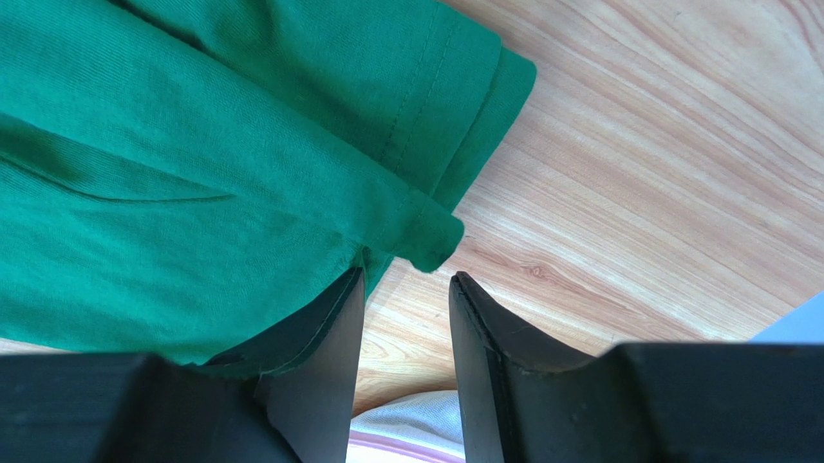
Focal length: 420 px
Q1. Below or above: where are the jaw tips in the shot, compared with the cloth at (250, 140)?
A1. below

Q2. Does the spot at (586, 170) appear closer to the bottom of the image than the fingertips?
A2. no

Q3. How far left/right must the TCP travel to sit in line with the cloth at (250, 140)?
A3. 5.0 cm left

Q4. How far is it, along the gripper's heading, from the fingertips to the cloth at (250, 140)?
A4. approx. 2.4 cm

